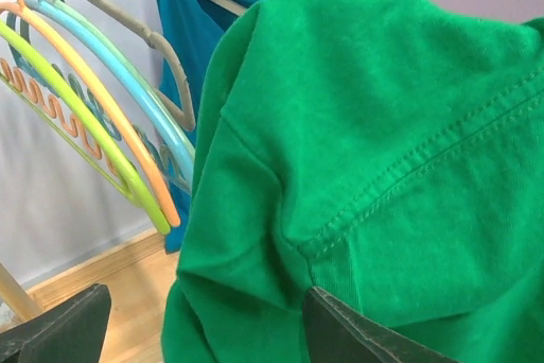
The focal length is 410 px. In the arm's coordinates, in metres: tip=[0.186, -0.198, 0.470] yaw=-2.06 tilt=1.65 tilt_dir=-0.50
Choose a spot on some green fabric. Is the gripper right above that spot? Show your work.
Green fabric: at (372, 158)
Spot straight below the gripper: (211, 332)
Gap right in the image ≈ 0.063 m
Gap up in the image ≈ 0.026 m
Image right, in the arm's axes = (cos(yaw), sin(yaw)) = (cos(-2.06), sin(-2.06)) = (-0.470, -0.883)
Image up, in the arm's axes = (-sin(yaw), cos(yaw)) = (0.883, -0.470)
Move = gap right * image right + gap up * image up = 0.063 * (-0.470, -0.883) + 0.026 * (0.883, -0.470) = (-0.007, -0.068) m
Goal = tip + move = (0.186, -0.198) + (-0.007, -0.068) = (0.179, -0.266) m
Length of the move = sqrt((-0.007)^2 + (-0.068)^2) = 0.068 m
Lined up (within 0.02 m)? 0.068 >= 0.02, so no
